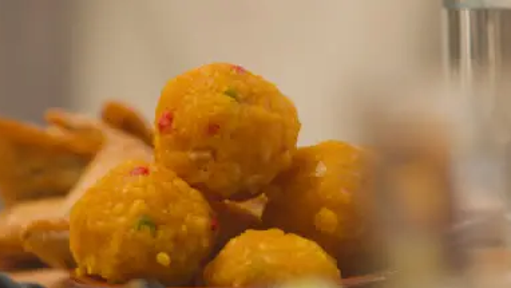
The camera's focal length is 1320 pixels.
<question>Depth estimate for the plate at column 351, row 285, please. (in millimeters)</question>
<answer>419 mm.</answer>
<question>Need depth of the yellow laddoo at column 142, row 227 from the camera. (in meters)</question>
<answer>0.437 m.</answer>
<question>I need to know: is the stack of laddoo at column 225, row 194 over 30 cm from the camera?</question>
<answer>Yes.</answer>
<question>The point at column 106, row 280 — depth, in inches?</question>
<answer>17.8 in.</answer>
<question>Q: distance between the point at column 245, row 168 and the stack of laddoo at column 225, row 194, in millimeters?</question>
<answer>15 mm.</answer>
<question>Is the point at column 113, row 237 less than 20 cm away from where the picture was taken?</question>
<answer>No.</answer>
